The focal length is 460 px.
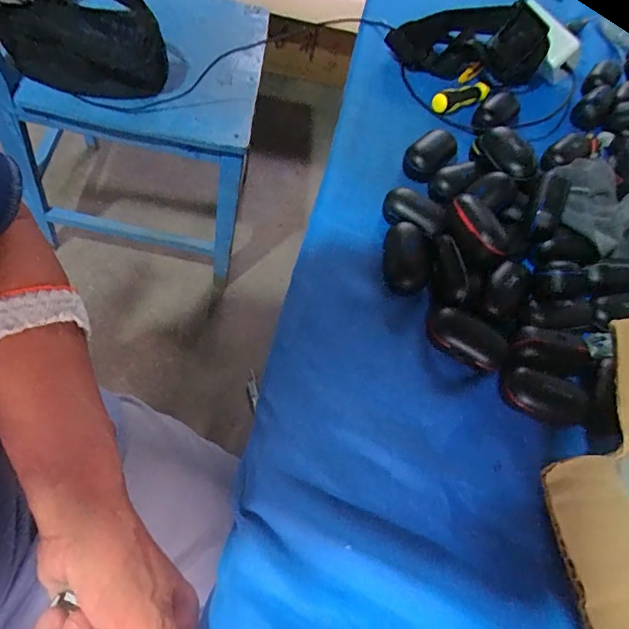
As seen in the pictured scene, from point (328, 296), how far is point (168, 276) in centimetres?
78.6

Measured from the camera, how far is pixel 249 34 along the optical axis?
0.89 meters

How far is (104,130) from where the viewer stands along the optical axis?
0.72m

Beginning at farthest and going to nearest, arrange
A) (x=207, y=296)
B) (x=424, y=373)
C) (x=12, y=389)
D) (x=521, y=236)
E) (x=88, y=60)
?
(x=207, y=296) → (x=88, y=60) → (x=521, y=236) → (x=424, y=373) → (x=12, y=389)

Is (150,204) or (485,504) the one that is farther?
(150,204)

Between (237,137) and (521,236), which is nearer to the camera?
(521,236)

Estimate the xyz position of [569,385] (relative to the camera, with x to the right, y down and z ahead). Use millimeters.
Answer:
(198, 55, 363)

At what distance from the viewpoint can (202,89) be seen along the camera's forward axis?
0.79 meters

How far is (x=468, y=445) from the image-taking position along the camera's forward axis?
1.160ft

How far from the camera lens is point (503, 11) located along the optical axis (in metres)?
0.57

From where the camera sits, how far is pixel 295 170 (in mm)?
1331

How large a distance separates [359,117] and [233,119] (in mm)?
340

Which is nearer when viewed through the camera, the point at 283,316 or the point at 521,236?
the point at 283,316

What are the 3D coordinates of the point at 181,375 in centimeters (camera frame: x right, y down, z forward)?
(-28.2, 13.0, 97.0)

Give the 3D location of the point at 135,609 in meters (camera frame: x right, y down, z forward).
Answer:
(-0.091, 0.150, 0.232)

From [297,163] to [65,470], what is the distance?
1.20 m

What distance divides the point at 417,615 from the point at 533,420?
0.540ft

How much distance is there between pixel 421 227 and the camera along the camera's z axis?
1.395 ft

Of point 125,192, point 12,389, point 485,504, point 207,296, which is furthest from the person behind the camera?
point 125,192

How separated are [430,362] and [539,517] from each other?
133 mm

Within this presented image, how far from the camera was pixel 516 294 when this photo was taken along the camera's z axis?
400mm

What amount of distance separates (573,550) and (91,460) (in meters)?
0.25

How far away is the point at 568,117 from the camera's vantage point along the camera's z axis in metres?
0.59
